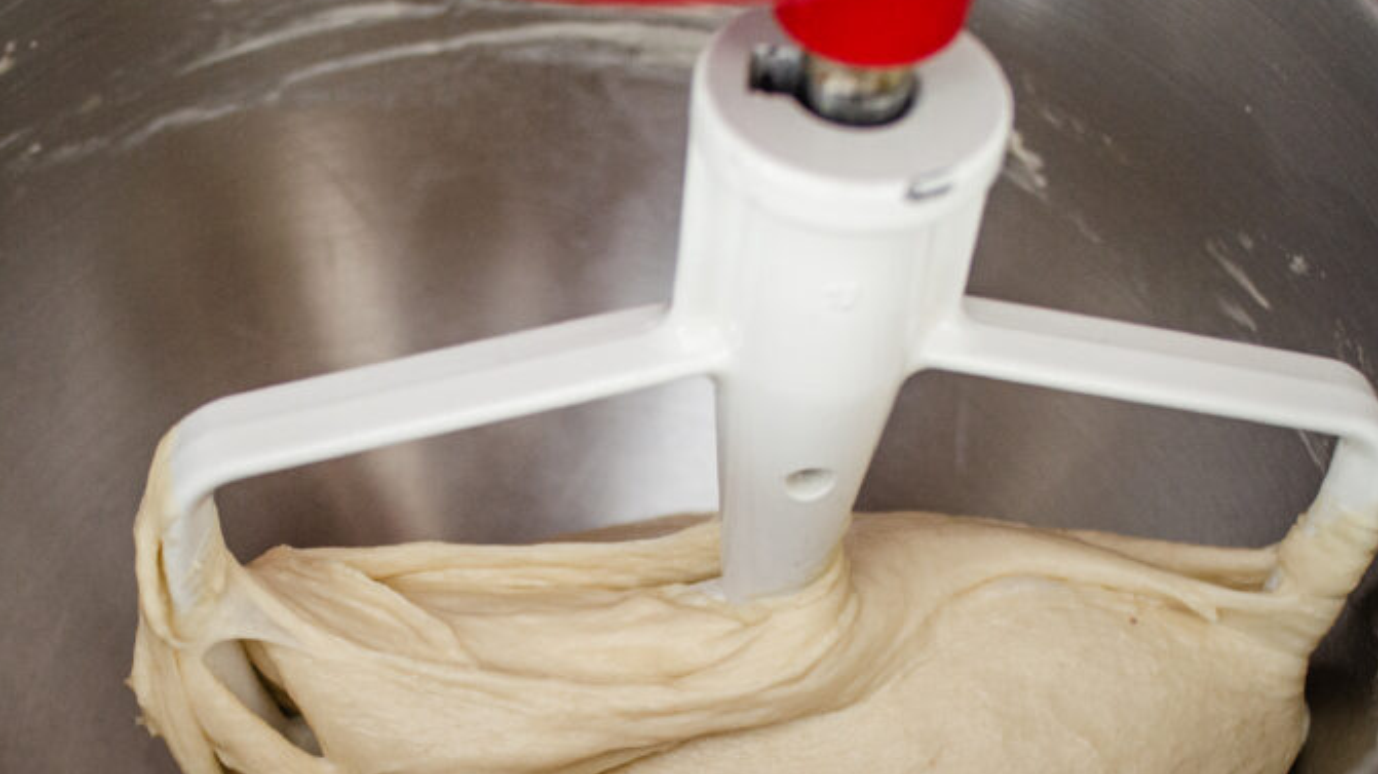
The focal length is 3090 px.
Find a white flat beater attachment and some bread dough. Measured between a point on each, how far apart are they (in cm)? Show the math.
White flat beater attachment: at (791, 331), depth ≈ 34.5 cm
Bread dough: at (730, 750), depth ≈ 41.0 cm
Difference in the image plane ≈ 4.8 cm
Depth difference = 41.0 - 34.5 = 6.5 cm
Straight-line distance = √(difference in the image plane² + depth difference²) = √(4.8² + 6.5²) = 8.1 cm
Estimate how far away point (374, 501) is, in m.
0.472
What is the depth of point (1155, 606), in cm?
40.3
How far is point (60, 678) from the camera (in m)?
0.441
